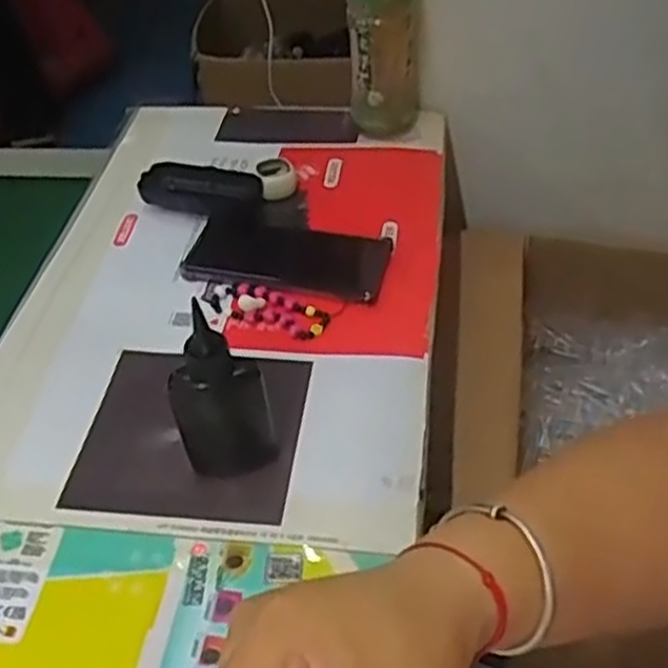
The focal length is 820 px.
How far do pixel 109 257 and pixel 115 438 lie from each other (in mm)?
198

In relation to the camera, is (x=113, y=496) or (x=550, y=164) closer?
(x=113, y=496)

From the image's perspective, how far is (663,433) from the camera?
402 mm

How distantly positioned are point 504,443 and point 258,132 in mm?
408

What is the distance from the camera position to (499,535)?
0.330 meters

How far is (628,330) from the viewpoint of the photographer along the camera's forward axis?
0.897 meters

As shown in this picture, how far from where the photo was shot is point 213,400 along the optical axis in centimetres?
52.1

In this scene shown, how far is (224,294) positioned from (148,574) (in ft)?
0.793

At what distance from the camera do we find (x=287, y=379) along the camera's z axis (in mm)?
590

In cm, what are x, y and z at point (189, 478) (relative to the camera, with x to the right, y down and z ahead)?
(-9.3, 9.3, 53.2)

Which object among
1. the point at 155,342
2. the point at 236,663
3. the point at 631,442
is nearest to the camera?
the point at 236,663

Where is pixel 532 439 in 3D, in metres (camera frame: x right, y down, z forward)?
(0.205, 0.108, 0.846)

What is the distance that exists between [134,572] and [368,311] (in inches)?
10.26

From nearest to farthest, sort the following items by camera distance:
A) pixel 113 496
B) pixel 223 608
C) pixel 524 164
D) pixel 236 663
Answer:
pixel 236 663
pixel 223 608
pixel 113 496
pixel 524 164

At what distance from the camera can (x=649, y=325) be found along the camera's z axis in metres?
0.907

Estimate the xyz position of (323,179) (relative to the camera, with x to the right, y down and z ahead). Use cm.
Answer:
(-1.0, -14.5, 76.4)

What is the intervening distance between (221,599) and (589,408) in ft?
1.638

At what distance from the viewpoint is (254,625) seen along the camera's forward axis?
0.841ft

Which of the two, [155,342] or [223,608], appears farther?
[155,342]

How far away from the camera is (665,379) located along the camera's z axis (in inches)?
33.85

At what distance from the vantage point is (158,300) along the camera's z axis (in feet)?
2.171

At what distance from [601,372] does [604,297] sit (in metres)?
0.083

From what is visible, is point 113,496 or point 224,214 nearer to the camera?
point 113,496
